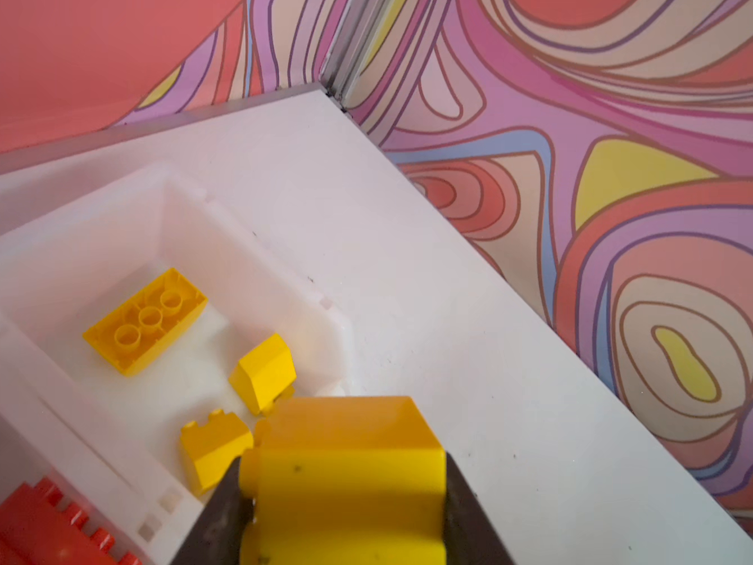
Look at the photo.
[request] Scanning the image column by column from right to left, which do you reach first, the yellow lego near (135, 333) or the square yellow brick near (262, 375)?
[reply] the square yellow brick
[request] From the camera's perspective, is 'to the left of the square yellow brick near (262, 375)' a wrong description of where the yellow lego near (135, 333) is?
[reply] no
